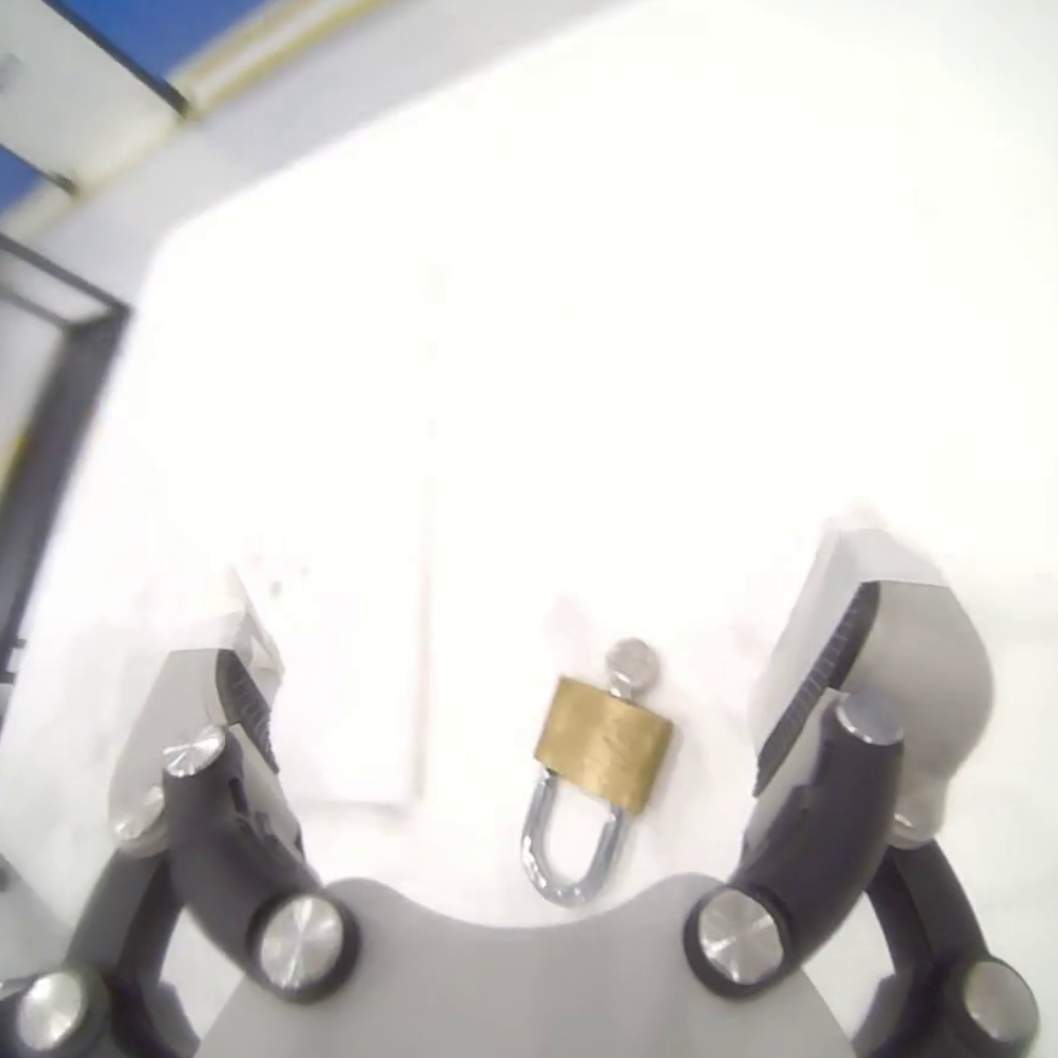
Input: If you measured the padlock at 597,743 with a tape, what would you get along its longest side?
Output: 10.1 centimeters
Input: Quick check: width of the padlock at 597,743?
Output: 4.4 centimeters
Input: please estimate depth for the padlock at 597,743
Output: 20.3 centimeters
